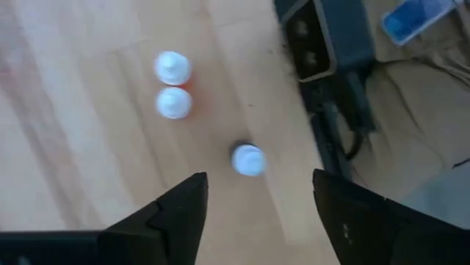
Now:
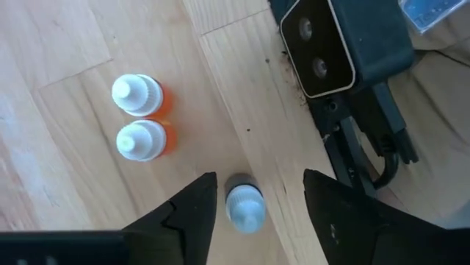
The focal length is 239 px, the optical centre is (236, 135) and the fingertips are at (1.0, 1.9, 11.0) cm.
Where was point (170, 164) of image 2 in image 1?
[187, 127]
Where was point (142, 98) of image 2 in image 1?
[179, 70]
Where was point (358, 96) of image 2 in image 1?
[338, 83]
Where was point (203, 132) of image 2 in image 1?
[215, 104]
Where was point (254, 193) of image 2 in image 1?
[254, 150]
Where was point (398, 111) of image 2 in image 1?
[365, 96]
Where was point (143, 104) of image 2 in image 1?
[179, 75]
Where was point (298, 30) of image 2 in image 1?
[295, 29]
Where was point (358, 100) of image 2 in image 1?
[338, 87]
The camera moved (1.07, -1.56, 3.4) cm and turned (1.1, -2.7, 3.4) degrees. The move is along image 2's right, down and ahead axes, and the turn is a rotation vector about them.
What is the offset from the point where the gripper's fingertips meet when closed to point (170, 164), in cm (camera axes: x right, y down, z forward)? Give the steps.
Match in image 1: (187, 127)
Lens distortion: small
Without the rotation = (187, 127) rotated by (-1.1, 2.7, -3.4) degrees = (198, 134)
Disparity in y = 134 − 164 = -30 px
Pixels from centre = 134 − 135 = -1 px
Depth = (focal length × move down − pixels from centre × move ahead) / disparity = (239 × (-1.56) − (-1) × 3.4) / (-30) = (-372.84 − (-3.4)) / (-30) = -369.44 / (-30) = 12.3 cm
Right of the camera = (x − centre x) × depth / focal length = (170 − 236) × 12.3 / 239 = -3.4 cm
Down from the camera = (y − centre y) × depth / focal length = (164 − 135) × 12.3 / 239 = 1.5 cm
Offset = (right, down, depth) − fingertips = (-3.4, 1.5, 12.3) − (1.0, 1.9, 11.0) = (-4.4, -0.4, 1.3) cm
Between the fingers? maybe
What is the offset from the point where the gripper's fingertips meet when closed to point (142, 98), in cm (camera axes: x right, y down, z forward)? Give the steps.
Match in image 1: (179, 70)
Lens distortion: small
Without the rotation = (179, 70) rotated by (-1.1, 2.7, -3.4) degrees = (187, 79)
Disparity in x = 187 − 142 = 45 px
Pixels from centre = 187 − 236 = -49 px
Depth = (focal length × move right − pixels from centre × move ahead) / disparity = (239 × 1.07 − (-49) × 3.4) / 45 = (255.73 − (-166.6)) / 45 = 422.33 / 45 = 9.4 cm
Right of the camera = (x − centre x) × depth / focal length = (142 − 236) × 9.4 / 239 = -3.7 cm
Down from the camera = (y − centre y) × depth / focal length = (98 − 135) × 9.4 / 239 = -1.5 cm
Offset = (right, down, depth) − fingertips = (-3.7, -1.5, 9.4) − (1.0, 1.9, 11.0) = (-4.7, -3.4, -1.6) cm
Between the fingers? no
